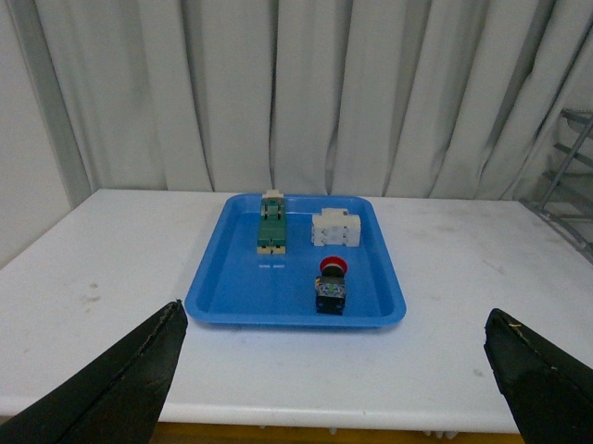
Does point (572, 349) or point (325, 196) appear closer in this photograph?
point (572, 349)

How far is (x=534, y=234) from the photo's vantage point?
0.637 m

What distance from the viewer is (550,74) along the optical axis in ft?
1.934

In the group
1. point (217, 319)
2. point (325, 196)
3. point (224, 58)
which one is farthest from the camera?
point (325, 196)

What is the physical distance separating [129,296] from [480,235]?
0.561m

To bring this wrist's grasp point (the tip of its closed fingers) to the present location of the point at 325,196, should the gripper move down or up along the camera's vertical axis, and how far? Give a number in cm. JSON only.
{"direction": "up", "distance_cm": 7.8}

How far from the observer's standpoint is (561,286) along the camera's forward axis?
51.9 centimetres

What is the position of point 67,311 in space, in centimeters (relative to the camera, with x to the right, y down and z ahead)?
(-28.8, 10.6, 46.1)

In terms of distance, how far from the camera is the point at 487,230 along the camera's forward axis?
64.4 cm

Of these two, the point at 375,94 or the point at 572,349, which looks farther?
the point at 375,94

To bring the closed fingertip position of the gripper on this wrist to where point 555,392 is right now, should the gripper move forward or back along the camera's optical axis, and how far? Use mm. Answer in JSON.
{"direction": "back", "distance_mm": 26}

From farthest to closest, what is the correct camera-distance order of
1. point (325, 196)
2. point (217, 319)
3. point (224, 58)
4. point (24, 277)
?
point (325, 196) → point (224, 58) → point (24, 277) → point (217, 319)

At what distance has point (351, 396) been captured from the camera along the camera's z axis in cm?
36.6

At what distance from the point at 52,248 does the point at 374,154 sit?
0.569m

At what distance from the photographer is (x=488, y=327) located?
0.099 m

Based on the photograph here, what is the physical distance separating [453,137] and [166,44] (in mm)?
514

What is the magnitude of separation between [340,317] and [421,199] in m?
0.421

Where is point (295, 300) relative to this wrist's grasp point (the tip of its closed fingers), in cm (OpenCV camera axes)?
(-1.0, 7.4, 38.3)

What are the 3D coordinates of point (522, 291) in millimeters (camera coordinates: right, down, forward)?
(313, 89, 508)

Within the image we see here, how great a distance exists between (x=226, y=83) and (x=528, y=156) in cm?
55.9

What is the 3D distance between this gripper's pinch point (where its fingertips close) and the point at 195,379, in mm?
328

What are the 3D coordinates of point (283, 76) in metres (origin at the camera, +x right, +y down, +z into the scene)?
(-0.022, -0.251, 0.612)

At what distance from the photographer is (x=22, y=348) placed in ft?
1.348

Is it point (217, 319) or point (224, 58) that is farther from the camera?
point (224, 58)

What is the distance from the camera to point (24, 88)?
573mm

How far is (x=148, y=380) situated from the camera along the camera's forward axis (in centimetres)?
8.1

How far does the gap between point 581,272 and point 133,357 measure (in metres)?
0.660
